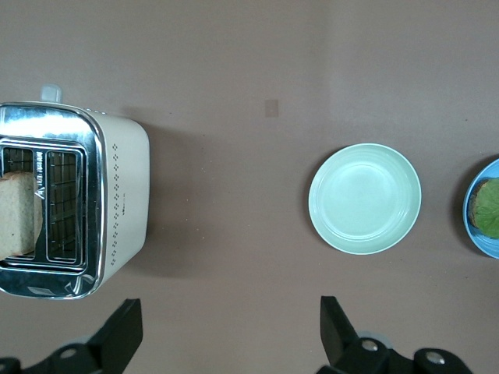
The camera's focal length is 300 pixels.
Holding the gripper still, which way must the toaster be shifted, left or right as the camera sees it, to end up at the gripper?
Right
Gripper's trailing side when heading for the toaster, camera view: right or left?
Right
